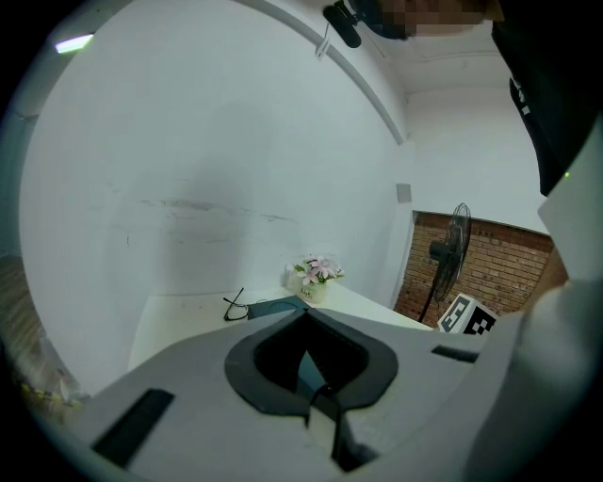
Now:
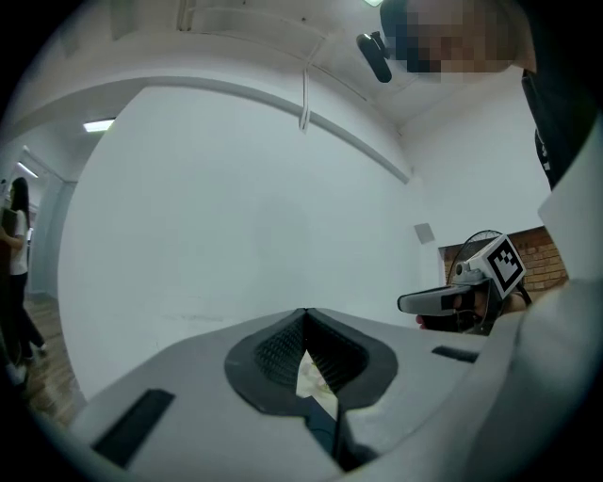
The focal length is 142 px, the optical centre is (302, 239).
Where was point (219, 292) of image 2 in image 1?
[211, 179]
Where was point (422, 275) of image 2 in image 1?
[392, 233]
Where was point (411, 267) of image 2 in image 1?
[386, 219]
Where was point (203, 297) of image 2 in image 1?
[192, 182]
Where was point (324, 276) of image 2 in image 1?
[315, 191]
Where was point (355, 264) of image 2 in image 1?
[343, 192]
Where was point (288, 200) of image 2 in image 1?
[294, 111]
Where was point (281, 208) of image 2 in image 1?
[286, 115]
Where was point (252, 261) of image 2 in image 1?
[251, 155]
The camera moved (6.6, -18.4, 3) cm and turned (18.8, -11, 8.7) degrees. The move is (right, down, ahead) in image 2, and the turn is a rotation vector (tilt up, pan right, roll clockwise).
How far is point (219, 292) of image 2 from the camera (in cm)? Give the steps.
Same point in image 1: (211, 179)
Lens distortion: too large to triangulate
Depth by eye ≈ 41.4 cm
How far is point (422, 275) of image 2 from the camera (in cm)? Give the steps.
Same point in image 1: (392, 233)
Lens distortion: too large to triangulate
Depth by eye ≈ 112.7 cm
